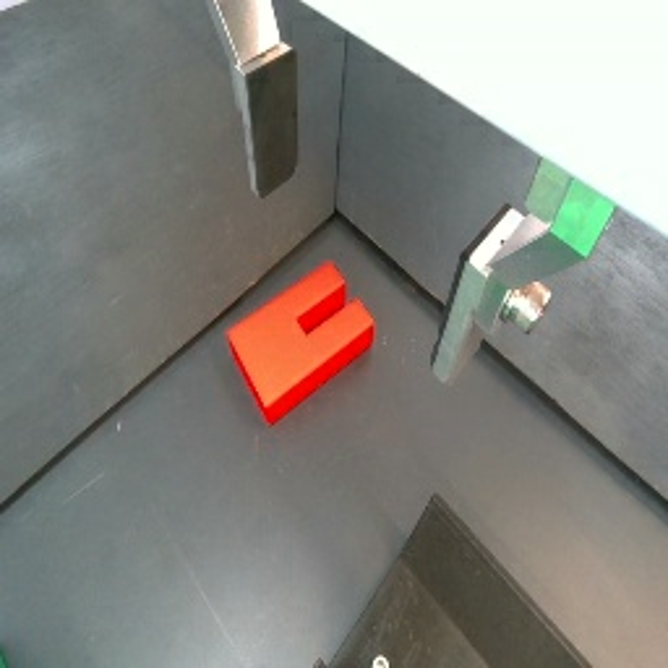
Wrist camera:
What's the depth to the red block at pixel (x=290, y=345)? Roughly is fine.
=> about 32 cm
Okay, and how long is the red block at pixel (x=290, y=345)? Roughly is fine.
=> about 10 cm
